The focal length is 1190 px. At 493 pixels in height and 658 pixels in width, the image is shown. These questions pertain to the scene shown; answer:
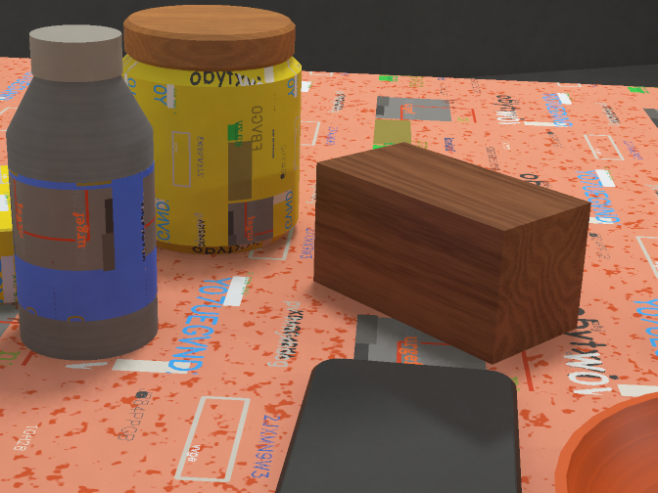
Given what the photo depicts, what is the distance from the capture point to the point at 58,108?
0.390 m

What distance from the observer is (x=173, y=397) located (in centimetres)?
39.2

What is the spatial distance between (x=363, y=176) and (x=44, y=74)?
0.415 ft

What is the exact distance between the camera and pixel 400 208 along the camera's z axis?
0.438 metres

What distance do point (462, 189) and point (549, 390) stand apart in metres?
0.085

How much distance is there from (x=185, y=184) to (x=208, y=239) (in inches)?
1.00

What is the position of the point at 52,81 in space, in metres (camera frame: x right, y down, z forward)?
(-0.090, -0.054, 0.392)

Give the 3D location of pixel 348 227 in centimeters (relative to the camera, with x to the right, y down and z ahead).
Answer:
(0.7, -0.7, 46.3)

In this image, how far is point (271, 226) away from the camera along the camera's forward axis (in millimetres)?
513

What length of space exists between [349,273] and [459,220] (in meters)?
0.067

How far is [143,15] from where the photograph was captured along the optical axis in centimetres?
51.1

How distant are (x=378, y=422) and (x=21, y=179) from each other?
5.66 inches

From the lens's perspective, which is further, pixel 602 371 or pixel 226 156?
pixel 226 156

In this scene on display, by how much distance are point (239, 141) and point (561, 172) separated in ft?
0.717

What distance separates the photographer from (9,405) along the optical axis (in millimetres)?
385

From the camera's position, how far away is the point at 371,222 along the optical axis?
45.2 cm

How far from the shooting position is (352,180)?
45.5cm

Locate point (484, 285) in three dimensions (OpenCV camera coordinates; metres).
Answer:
(0.054, 0.014, 0.415)

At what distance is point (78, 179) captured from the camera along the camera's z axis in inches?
15.42
